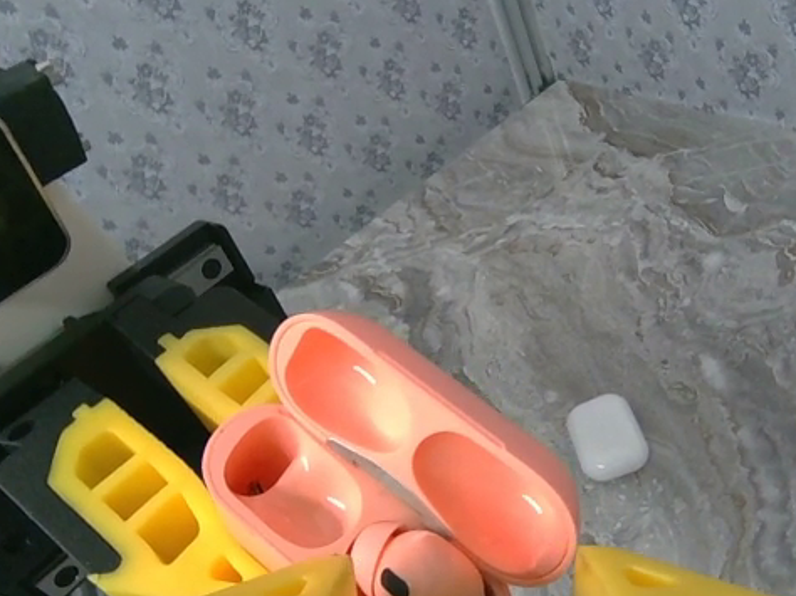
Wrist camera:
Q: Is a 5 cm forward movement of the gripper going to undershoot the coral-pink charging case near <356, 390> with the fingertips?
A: no
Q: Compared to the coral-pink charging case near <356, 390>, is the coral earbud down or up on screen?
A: down
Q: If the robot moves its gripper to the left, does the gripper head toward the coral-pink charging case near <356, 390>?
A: yes
